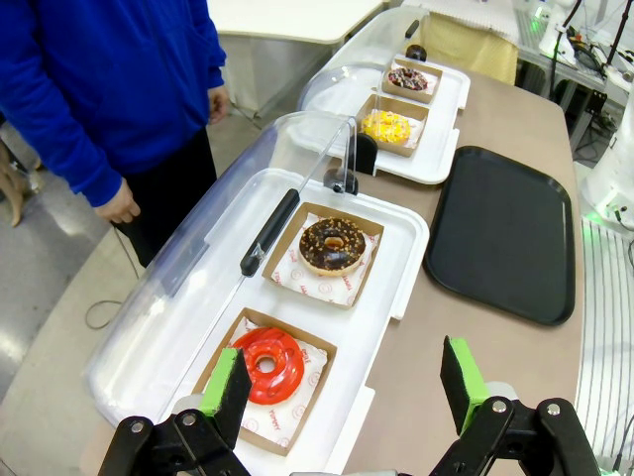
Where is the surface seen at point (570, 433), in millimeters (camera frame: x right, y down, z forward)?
(68, 51, 69)

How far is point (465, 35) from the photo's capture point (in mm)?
1171

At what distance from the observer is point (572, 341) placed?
436 millimetres

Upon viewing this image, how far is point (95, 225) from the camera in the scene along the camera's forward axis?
5.551 feet

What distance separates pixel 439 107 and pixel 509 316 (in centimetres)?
50.4

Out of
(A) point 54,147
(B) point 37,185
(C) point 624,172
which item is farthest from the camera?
(B) point 37,185

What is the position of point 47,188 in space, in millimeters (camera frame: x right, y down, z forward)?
(-1778, -359, 1876)

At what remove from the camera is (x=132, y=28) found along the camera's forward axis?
474 mm

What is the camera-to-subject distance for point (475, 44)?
117.6 cm

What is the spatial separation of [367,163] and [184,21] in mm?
466

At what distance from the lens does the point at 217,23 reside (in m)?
1.097

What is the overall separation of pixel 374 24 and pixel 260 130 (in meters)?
1.413

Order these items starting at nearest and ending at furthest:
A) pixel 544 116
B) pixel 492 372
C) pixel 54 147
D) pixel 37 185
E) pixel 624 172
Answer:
pixel 492 372, pixel 54 147, pixel 624 172, pixel 544 116, pixel 37 185

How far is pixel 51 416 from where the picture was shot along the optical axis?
3.691ft

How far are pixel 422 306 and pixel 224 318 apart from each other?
272 mm

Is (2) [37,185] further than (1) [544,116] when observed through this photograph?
Yes

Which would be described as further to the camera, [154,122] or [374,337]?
[154,122]

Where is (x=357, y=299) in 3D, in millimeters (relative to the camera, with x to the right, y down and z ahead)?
(54, 76, 477)

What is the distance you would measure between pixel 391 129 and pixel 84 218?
180.4 cm

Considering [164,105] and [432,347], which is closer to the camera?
[432,347]

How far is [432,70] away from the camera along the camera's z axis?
2.661ft

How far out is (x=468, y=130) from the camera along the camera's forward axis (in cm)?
71.0

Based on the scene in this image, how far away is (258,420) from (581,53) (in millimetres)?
1680
